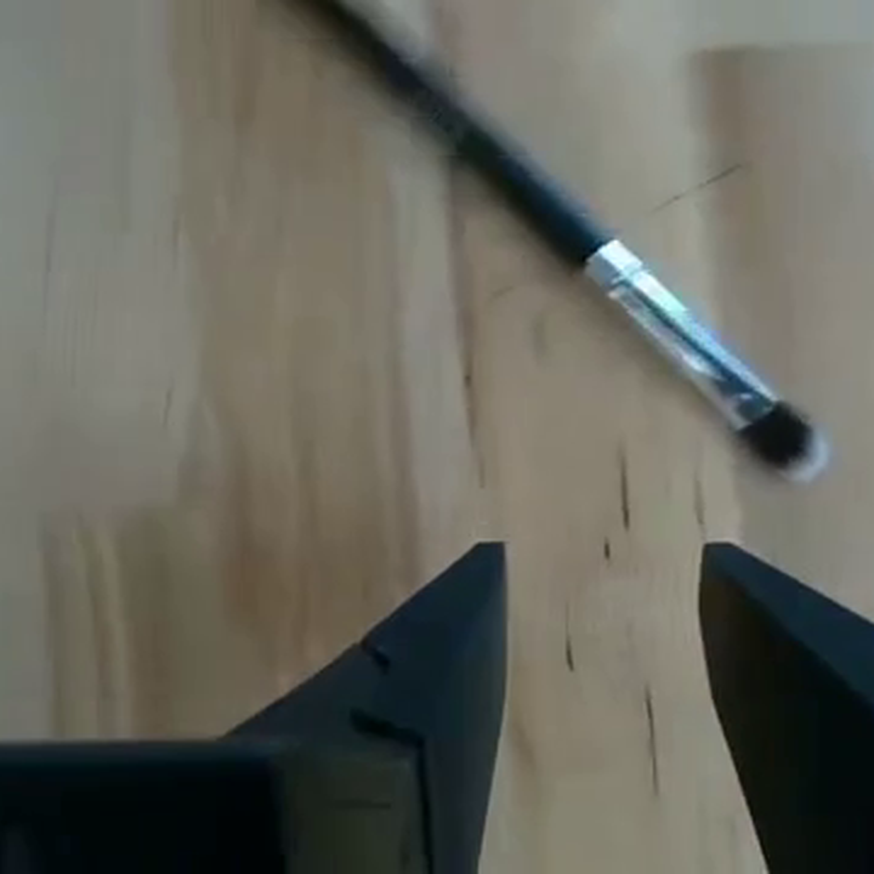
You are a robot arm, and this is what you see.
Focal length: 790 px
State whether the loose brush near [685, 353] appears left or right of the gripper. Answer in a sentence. Aligning the TCP with the loose brush near [685, 353] requires a shift to the right.
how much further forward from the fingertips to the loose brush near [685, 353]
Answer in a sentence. In the gripper's forward direction, the gap from the tips to the loose brush near [685, 353] measures 43 millimeters.
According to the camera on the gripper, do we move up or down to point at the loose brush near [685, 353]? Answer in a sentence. In image space, the end effector points at the loose brush near [685, 353] after moving up.
